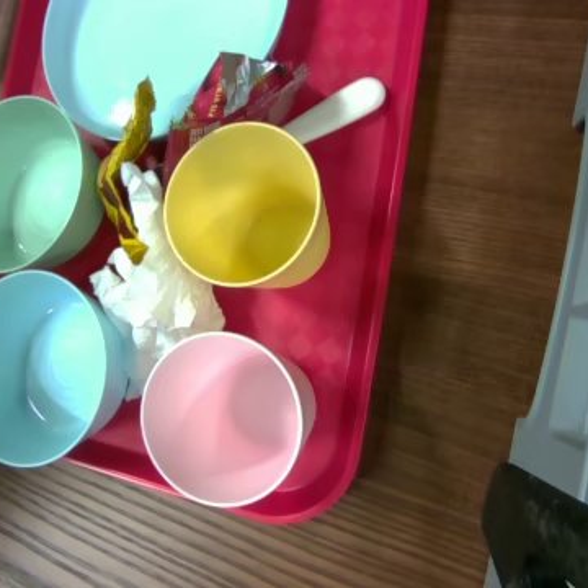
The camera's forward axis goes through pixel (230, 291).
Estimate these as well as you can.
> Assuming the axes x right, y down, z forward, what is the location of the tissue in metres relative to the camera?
(-0.040, 0.005, 0.292)
